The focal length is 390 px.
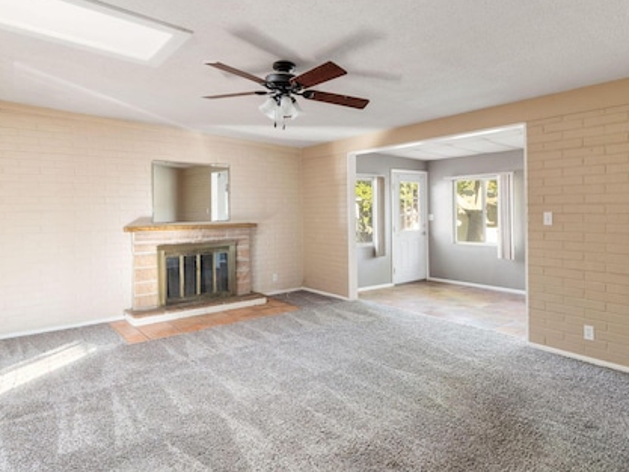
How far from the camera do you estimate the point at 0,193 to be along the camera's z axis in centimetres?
434

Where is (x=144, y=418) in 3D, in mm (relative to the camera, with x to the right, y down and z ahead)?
(-1118, 1197, 2707)

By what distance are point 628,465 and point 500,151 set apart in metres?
5.46

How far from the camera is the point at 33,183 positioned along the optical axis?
4517 mm

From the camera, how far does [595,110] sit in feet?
11.0

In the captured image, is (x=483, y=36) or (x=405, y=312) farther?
(x=405, y=312)

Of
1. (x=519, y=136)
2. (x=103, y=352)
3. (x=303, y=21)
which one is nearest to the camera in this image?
(x=303, y=21)

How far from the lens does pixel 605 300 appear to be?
339cm

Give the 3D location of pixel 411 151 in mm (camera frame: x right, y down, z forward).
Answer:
(1675, -1468, 6676)

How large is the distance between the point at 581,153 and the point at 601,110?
382 millimetres

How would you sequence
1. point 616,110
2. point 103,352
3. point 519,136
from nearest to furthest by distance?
1. point 616,110
2. point 103,352
3. point 519,136

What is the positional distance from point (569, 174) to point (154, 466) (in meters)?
3.94

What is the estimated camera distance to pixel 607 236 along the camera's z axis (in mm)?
3341

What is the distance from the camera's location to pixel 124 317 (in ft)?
16.8

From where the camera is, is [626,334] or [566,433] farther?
[626,334]

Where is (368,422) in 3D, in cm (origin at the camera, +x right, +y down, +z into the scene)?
(36, 119, 258)

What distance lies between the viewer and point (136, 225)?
16.9ft

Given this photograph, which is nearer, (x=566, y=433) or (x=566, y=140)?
(x=566, y=433)

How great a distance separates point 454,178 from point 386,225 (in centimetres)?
161

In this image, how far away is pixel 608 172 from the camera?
3299 mm

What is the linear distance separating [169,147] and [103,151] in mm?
830

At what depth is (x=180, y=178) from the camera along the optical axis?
18.4ft

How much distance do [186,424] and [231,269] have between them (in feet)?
11.3
